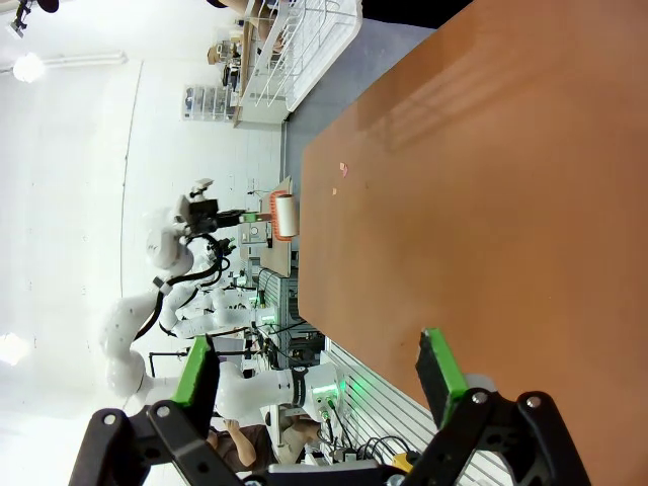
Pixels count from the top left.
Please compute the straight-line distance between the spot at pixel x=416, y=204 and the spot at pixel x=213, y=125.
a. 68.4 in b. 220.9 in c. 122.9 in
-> c
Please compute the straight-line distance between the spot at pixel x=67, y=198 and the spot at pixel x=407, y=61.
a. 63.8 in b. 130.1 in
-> b
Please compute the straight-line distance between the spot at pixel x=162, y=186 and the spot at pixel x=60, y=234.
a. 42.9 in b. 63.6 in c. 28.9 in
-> a
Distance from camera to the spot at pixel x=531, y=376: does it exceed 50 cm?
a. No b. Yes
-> a
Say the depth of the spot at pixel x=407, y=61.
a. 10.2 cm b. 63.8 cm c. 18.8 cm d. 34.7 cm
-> b
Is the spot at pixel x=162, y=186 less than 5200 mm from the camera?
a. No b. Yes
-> b
